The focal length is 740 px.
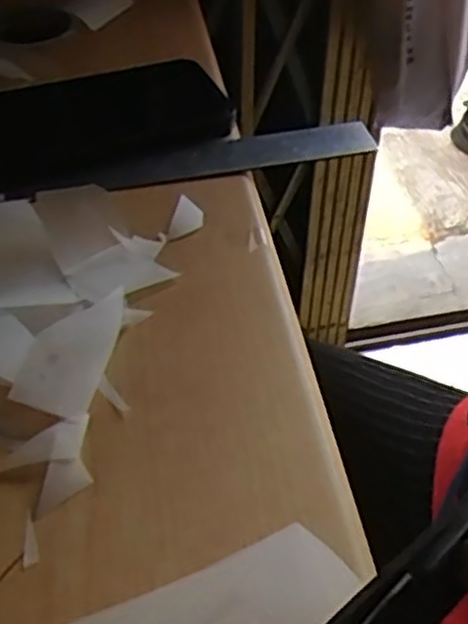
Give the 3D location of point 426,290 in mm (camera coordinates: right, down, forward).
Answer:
(366, -41, 1395)

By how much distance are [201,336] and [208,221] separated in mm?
72

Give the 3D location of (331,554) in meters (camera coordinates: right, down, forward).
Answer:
(0.032, 0.078, 0.241)

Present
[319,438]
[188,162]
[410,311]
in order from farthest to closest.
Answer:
[410,311], [188,162], [319,438]

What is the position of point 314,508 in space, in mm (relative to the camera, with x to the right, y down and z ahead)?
(28, 68, 257)

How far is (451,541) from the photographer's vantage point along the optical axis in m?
0.22

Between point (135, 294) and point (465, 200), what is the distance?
57.85 inches

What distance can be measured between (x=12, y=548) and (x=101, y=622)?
41 millimetres

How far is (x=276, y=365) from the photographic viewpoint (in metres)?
0.30

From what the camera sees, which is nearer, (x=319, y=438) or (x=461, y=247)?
(x=319, y=438)

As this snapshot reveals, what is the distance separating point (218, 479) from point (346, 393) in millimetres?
271

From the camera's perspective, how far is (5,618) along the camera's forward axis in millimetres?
232

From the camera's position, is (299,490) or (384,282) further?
(384,282)

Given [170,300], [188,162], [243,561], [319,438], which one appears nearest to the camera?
[243,561]

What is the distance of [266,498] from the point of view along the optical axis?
0.857 feet

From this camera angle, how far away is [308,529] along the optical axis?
25.0cm

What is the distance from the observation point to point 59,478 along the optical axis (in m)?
0.26

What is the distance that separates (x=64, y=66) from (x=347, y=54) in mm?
501

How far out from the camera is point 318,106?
0.93 m

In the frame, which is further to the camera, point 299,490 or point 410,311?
point 410,311

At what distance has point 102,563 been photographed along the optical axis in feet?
0.80

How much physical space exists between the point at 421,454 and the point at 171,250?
229 millimetres

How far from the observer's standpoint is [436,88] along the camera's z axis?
28.74 inches
